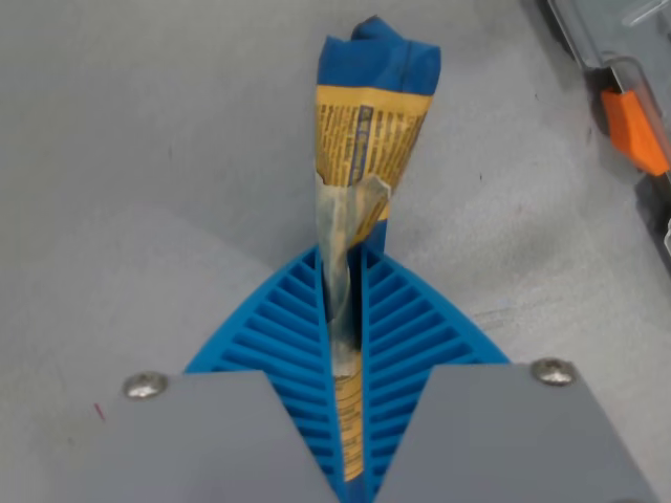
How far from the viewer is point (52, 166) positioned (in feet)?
0.65

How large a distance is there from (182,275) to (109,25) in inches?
3.12

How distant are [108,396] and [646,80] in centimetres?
20.1

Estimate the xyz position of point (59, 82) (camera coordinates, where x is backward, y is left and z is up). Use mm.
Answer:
(-188, 82, 52)

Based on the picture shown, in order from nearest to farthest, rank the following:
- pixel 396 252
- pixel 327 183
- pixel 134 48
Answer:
1. pixel 327 183
2. pixel 134 48
3. pixel 396 252

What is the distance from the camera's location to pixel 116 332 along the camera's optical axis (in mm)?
221

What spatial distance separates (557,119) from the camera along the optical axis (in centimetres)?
19.5

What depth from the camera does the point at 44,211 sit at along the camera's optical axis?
203 millimetres

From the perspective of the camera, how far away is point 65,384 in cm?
22.8

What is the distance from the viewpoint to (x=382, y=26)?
16.7 centimetres

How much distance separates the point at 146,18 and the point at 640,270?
0.17 meters

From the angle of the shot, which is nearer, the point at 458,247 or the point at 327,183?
the point at 327,183

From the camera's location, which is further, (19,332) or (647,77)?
(19,332)

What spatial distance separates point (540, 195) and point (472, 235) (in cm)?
2.5

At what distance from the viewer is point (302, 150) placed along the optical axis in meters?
0.20

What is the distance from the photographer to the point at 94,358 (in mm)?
224

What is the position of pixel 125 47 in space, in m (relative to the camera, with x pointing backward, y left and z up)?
(-0.184, 0.062, 0.061)

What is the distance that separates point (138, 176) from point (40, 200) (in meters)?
0.03

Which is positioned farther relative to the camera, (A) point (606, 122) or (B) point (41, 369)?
(B) point (41, 369)

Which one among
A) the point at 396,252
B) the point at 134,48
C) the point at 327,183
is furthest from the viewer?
the point at 396,252

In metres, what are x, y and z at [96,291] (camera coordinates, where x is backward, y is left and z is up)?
(-0.215, 0.081, -0.011)

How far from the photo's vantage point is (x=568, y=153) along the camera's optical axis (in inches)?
7.86

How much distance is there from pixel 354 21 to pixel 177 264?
0.10 m
